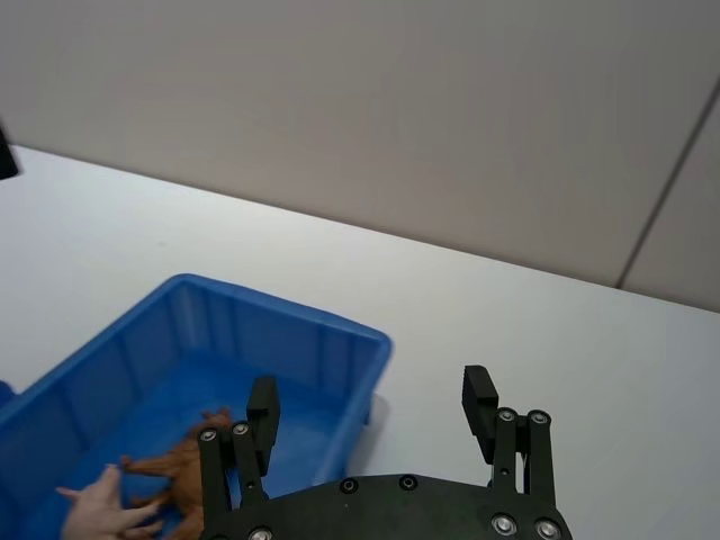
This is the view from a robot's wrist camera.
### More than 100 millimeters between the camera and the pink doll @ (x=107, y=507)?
Yes

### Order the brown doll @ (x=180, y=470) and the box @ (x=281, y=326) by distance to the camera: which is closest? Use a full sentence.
In the comparison between the brown doll @ (x=180, y=470) and the box @ (x=281, y=326), the closer to the camera is the brown doll.

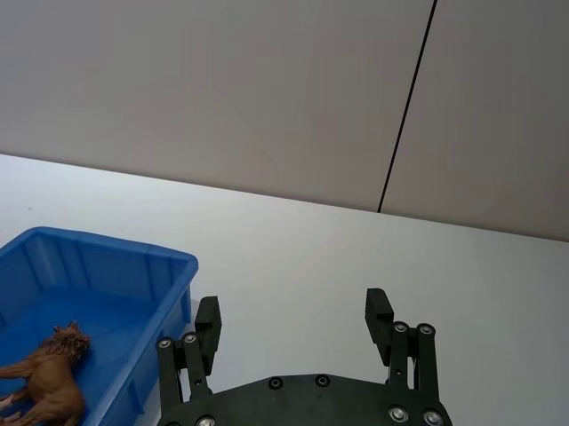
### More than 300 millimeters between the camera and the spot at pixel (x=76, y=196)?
Yes

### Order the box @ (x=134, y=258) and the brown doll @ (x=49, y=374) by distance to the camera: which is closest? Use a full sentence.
In the comparison between the box @ (x=134, y=258) and the brown doll @ (x=49, y=374), the closer to the camera is the brown doll.

